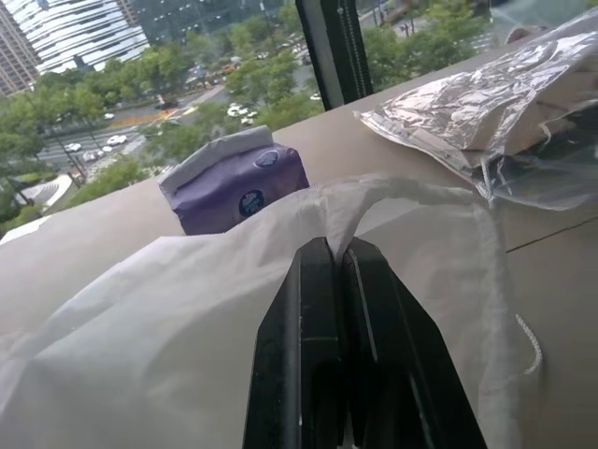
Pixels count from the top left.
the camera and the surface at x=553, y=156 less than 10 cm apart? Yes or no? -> No.
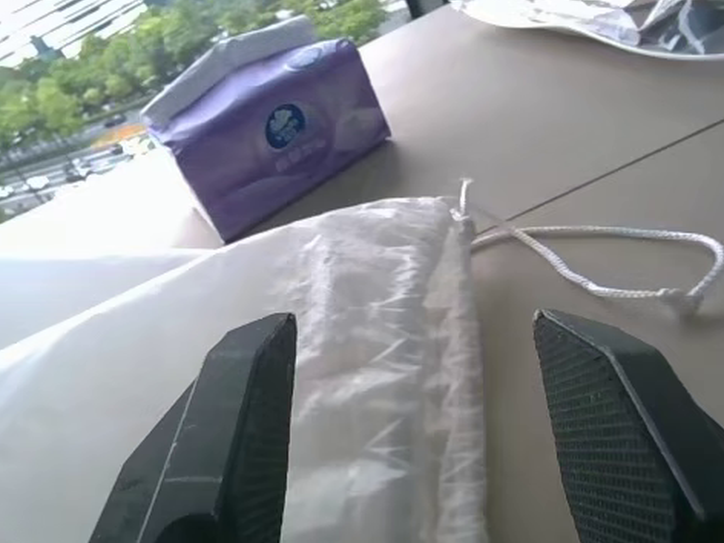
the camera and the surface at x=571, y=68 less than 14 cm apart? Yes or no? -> No.
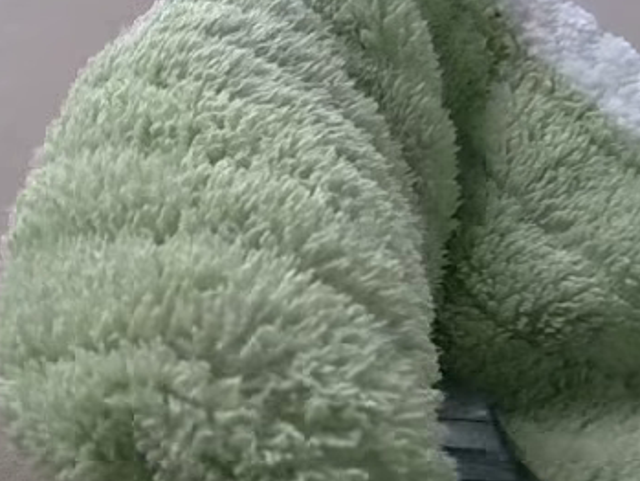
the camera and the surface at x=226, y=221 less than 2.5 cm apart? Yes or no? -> No.
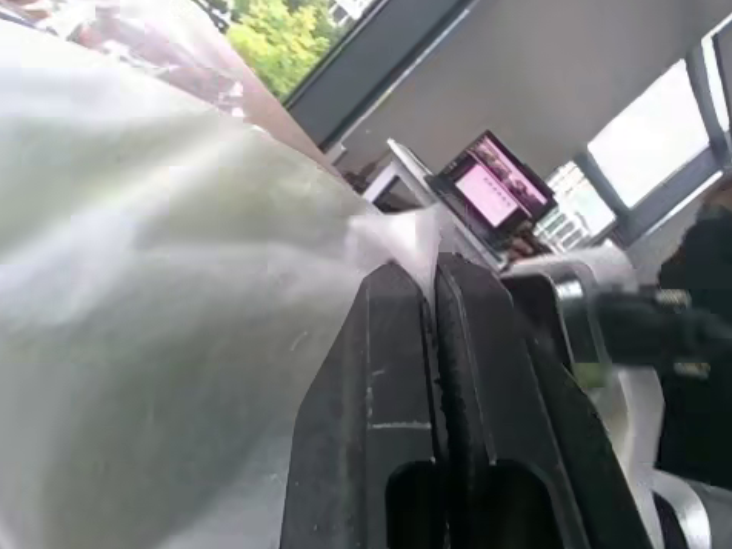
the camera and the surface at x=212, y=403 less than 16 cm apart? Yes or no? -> Yes.
